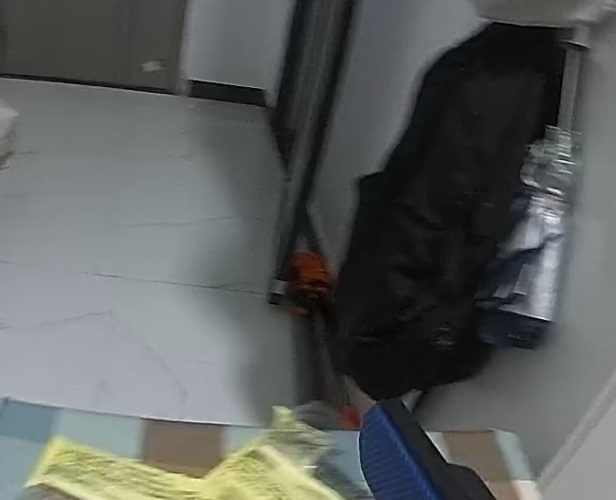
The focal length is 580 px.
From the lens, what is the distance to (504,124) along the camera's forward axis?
55.1 cm

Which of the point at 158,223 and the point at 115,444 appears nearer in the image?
the point at 115,444

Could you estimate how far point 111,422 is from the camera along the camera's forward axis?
1.313ft

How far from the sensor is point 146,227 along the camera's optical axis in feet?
4.768

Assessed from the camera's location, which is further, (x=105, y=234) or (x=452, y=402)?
(x=105, y=234)

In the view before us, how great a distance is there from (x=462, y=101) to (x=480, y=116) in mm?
25

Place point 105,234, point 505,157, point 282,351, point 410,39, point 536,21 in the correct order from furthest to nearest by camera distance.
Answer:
1. point 105,234
2. point 282,351
3. point 410,39
4. point 505,157
5. point 536,21

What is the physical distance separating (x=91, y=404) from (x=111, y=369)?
0.096 metres

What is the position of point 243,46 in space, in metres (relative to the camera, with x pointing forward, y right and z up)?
(2.418, -0.252, 0.880)

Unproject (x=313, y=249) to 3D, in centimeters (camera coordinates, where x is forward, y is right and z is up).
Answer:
(142.1, 1.3, 0.1)

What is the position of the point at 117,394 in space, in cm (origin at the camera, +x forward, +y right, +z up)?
(96.2, -32.8, -25.7)

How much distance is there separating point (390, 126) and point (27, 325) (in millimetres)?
795

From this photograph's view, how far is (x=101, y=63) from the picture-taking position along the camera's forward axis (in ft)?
7.689

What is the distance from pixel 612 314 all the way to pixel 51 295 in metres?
1.040

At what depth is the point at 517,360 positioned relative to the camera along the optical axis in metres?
0.638

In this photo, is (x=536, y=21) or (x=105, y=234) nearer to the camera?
(x=536, y=21)

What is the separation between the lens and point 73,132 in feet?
6.142

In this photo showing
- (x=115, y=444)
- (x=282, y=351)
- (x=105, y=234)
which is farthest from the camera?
(x=105, y=234)

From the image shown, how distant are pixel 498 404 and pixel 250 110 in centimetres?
202.0

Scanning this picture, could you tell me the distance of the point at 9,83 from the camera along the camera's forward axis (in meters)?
2.167

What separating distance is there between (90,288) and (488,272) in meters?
0.889

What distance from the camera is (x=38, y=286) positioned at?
113.8 centimetres

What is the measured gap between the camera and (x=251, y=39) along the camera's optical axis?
2409 mm
